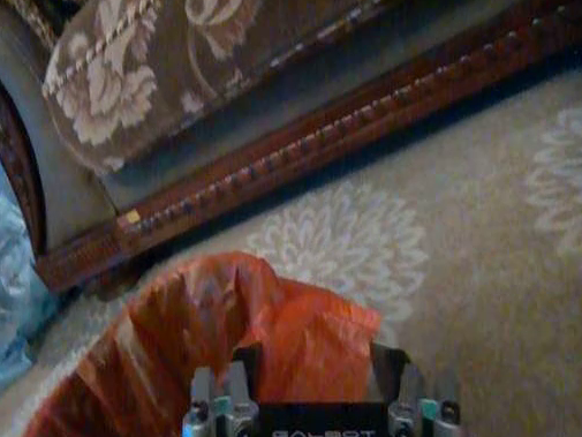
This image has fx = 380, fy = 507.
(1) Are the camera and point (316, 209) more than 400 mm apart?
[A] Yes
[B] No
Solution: A
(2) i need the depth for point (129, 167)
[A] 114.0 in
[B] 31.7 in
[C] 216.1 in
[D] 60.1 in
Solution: B
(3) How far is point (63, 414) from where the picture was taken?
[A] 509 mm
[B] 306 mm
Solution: B
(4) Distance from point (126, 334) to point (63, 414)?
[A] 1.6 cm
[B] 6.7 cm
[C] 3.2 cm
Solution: B
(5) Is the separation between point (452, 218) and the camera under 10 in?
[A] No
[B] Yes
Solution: A
